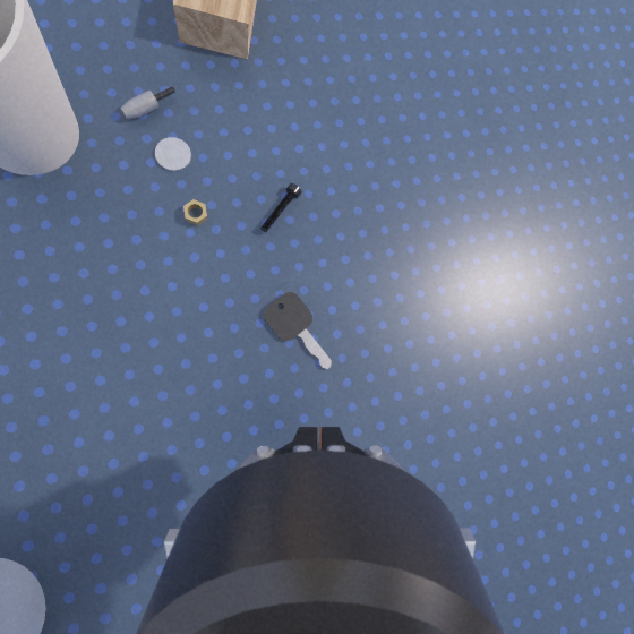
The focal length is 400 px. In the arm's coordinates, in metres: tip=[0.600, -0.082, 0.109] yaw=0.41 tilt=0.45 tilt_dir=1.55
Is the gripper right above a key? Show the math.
Key: pixel (294, 324)
Where the gripper would land: (294, 423)
Gap right in the image ≈ -0.001 m
Gap up in the image ≈ 0.061 m
Image right, in the arm's axes = (cos(yaw), sin(yaw)) = (cos(0.41), sin(0.41)) = (0.917, 0.399)
Image up, in the arm's axes = (-sin(yaw), cos(yaw)) = (-0.399, 0.917)
Move = gap right × image right + gap up × image up = -0.001 × (0.917, 0.399) + 0.061 × (-0.399, 0.917) = (-0.025, 0.056) m
New position = tip + move = (0.600, -0.082) + (-0.025, 0.056) = (0.575, -0.026) m
Length of the move = √((-0.025)² + 0.056²) = 0.061 m
Lined up (within 0.02 m)? 0.061 ≥ 0.02, so no
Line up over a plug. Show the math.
Plug: pixel (144, 103)
Where the gripper would land: (294, 423)
Gap right in the image ≈ -0.094 m
Gap up in the image ≈ 0.193 m
Image right, in the arm's axes = (cos(yaw), sin(yaw)) = (cos(0.41), sin(0.41)) = (0.917, 0.399)
Image up, in the arm's axes = (-sin(yaw), cos(yaw)) = (-0.399, 0.917)
Move = gap right × image right + gap up × image up = -0.094 × (0.917, 0.399) + 0.193 × (-0.399, 0.917) = (-0.163, 0.139) m
New position = tip + move = (0.600, -0.082) + (-0.163, 0.139) = (0.437, 0.057) m
Length of the move = √((-0.163)² + 0.139²) = 0.214 m
Lined up before moving (within 0.02 m)? 0.214 ≥ 0.02, so no
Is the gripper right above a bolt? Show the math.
Bolt: pixel (282, 205)
Where the gripper would land: (294, 423)
Gap right in the image ≈ -0.009 m
Gap up in the image ≈ 0.137 m
Image right, in the arm's axes = (cos(yaw), sin(yaw)) = (cos(0.41), sin(0.41)) = (0.917, 0.399)
Image up, in the arm's axes = (-sin(yaw), cos(yaw)) = (-0.399, 0.917)
Move = gap right × image right + gap up × image up = -0.009 × (0.917, 0.399) + 0.137 × (-0.399, 0.917) = (-0.063, 0.122) m
New position = tip + move = (0.600, -0.082) + (-0.063, 0.122) = (0.537, 0.040) m
Length of the move = √((-0.063)² + 0.122²) = 0.137 m
Lined up (within 0.02 m)? 0.137 ≥ 0.02, so no
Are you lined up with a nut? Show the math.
Nut: pixel (190, 207)
Where the gripper would land: (294, 423)
Gap right in the image ≈ -0.066 m
Gap up in the image ≈ 0.132 m
Image right, in the arm's axes = (cos(yaw), sin(yaw)) = (cos(0.41), sin(0.41)) = (0.917, 0.399)
Image up, in the arm's axes = (-sin(yaw), cos(yaw)) = (-0.399, 0.917)
Move = gap right × image right + gap up × image up = -0.066 × (0.917, 0.399) + 0.132 × (-0.399, 0.917) = (-0.113, 0.095) m
New position = tip + move = (0.600, -0.082) + (-0.113, 0.095) = (0.487, 0.013) m
Length of the move = √((-0.113)² + 0.095²) = 0.148 m
Lined up (within 0.02 m)? 0.148 ≥ 0.02, so no
